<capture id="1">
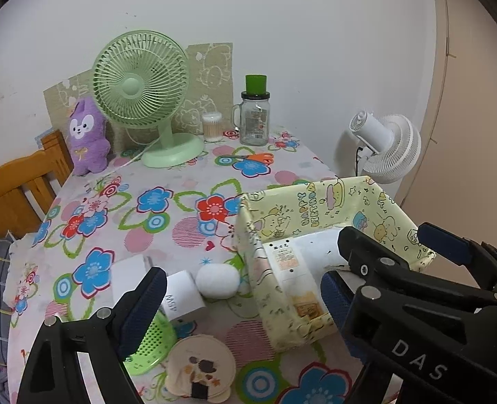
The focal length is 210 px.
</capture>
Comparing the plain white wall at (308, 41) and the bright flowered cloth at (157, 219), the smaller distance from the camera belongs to the bright flowered cloth.
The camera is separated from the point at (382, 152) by 0.637 m.
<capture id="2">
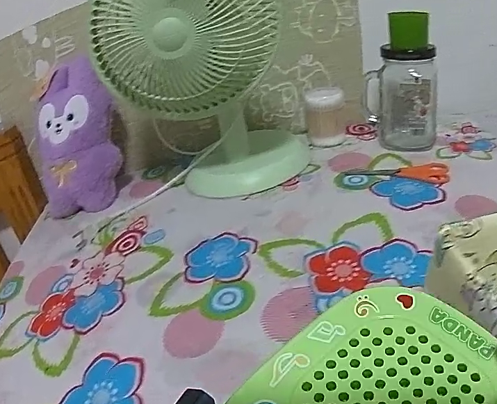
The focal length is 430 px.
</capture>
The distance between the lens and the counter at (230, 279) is 0.386 m.
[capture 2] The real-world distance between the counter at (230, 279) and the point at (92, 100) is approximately 0.349 m.
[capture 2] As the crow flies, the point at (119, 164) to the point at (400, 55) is 0.400 m.
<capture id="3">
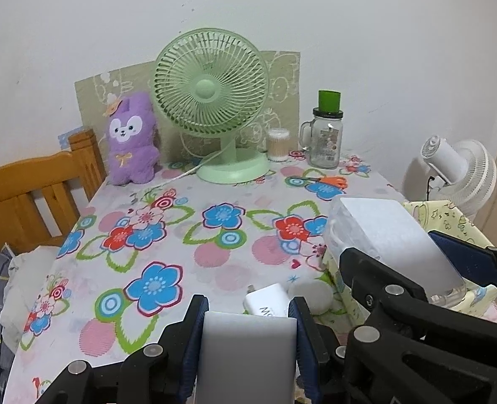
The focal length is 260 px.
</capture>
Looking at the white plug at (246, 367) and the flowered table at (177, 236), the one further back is the flowered table.
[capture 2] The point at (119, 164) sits 0.596 m from the camera.
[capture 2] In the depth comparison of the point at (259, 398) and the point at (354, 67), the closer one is the point at (259, 398).
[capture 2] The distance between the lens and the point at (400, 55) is 0.488 m.
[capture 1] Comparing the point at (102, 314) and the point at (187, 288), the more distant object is the point at (187, 288).
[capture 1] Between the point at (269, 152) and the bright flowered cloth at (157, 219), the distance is 0.319 m.
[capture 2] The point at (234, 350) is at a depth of 0.308 m.
